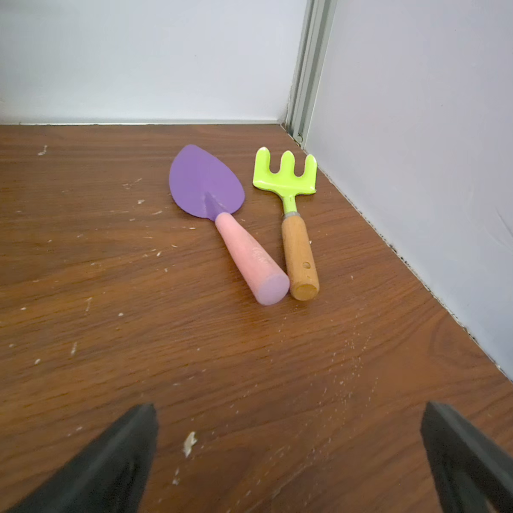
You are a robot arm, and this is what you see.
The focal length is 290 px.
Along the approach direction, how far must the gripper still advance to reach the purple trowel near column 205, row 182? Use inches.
10.0
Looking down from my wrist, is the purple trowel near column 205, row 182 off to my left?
yes
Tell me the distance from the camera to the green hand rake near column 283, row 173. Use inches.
13.4
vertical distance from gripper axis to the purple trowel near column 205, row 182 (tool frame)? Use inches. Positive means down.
-0.6
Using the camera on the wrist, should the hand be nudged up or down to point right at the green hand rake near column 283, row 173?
up
